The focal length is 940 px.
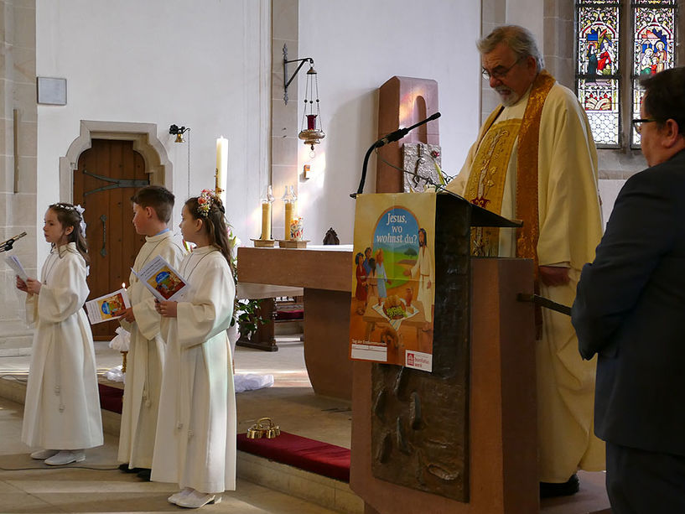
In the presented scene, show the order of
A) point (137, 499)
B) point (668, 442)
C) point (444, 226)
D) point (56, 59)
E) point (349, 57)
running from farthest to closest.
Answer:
point (349, 57) > point (56, 59) > point (137, 499) > point (444, 226) > point (668, 442)

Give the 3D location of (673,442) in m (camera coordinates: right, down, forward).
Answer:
(0.77, 0.43, 2.18)

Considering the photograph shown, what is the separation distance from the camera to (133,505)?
449cm

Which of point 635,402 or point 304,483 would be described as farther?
point 304,483

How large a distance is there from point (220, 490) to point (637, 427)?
103 inches

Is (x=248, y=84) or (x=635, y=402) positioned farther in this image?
(x=248, y=84)

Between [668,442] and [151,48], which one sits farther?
[151,48]

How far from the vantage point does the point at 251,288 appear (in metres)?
7.06

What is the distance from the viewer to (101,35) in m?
9.47

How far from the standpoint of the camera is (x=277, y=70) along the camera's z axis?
10511 millimetres

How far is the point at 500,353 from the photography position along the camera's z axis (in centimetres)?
284

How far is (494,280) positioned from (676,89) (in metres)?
0.85

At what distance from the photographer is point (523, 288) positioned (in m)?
2.90

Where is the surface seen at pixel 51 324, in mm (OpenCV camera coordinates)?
(-1645, 379, 5339)

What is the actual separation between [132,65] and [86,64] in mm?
463

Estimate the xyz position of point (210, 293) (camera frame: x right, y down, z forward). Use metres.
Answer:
(-0.62, 0.17, 4.40)

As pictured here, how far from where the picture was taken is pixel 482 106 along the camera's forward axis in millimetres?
12024

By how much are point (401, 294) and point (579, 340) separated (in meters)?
0.84

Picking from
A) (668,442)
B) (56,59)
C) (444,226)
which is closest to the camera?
(668,442)

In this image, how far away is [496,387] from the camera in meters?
2.84

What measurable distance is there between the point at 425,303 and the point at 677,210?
98cm

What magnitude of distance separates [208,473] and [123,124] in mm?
5993

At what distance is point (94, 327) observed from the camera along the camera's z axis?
10.1 metres
